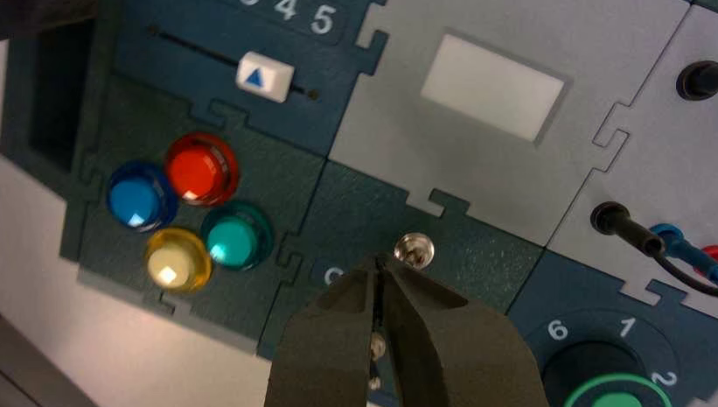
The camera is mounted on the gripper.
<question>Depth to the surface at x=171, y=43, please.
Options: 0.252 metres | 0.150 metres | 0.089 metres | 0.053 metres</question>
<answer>0.150 metres</answer>
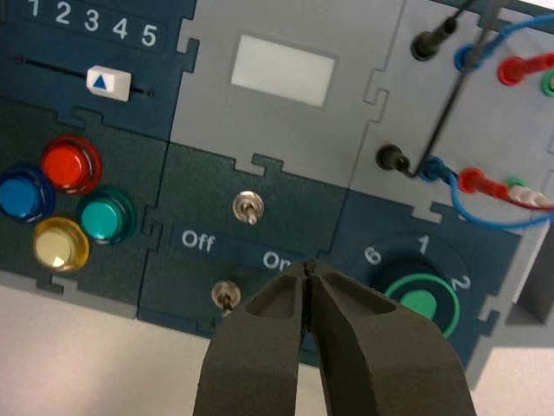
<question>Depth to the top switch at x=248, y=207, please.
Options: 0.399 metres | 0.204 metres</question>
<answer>0.204 metres</answer>
